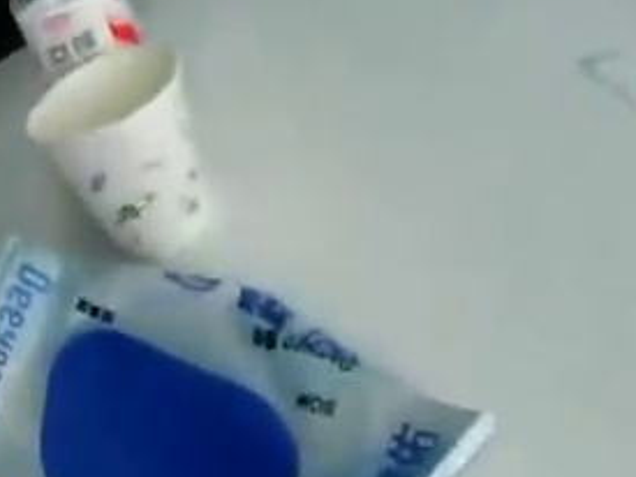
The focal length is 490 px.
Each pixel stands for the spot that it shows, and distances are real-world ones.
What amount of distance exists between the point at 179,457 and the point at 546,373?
13.5 cm

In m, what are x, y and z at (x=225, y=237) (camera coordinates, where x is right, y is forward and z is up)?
(-0.043, 0.224, 0.001)

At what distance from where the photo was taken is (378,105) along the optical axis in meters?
0.277

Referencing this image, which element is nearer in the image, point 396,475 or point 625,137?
point 396,475

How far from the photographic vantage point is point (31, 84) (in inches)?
16.28

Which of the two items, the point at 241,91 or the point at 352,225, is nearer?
the point at 352,225

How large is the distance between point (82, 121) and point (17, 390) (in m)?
0.122

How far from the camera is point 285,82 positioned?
1.011 ft

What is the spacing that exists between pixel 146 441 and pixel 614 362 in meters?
0.176

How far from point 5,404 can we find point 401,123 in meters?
0.241

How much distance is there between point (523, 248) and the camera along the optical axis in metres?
0.197

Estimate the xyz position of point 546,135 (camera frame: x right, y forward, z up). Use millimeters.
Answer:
(123, 246, 62)

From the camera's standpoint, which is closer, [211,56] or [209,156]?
[209,156]

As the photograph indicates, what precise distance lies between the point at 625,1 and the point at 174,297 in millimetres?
495

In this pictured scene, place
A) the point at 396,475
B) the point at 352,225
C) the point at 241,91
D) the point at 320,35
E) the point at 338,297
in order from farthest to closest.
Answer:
the point at 320,35 → the point at 241,91 → the point at 352,225 → the point at 338,297 → the point at 396,475

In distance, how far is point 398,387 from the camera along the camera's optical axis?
15.3cm

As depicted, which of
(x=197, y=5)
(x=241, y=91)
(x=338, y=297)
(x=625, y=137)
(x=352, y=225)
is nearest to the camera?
(x=338, y=297)

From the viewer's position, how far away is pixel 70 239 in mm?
245

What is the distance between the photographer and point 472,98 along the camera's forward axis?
0.273m

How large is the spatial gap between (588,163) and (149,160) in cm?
21.0

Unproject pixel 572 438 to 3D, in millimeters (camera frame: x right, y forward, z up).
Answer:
(88, 141, -66)

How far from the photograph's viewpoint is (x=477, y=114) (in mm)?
262

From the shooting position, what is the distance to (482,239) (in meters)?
0.203
